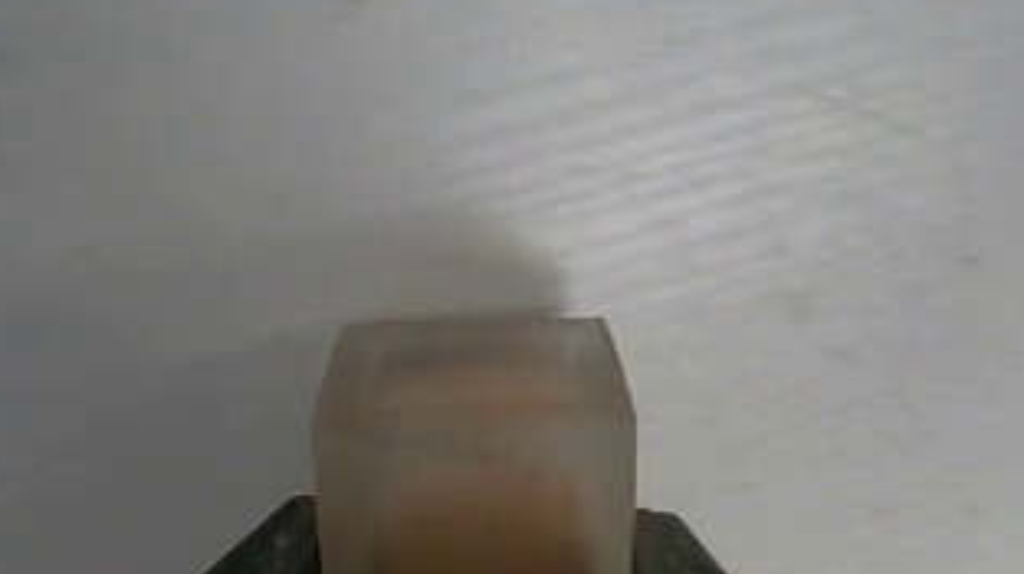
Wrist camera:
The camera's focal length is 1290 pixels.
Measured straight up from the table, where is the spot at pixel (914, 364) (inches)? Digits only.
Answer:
0.0
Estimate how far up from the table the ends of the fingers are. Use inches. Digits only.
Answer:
0.8
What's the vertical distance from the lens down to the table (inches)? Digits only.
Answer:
5.8
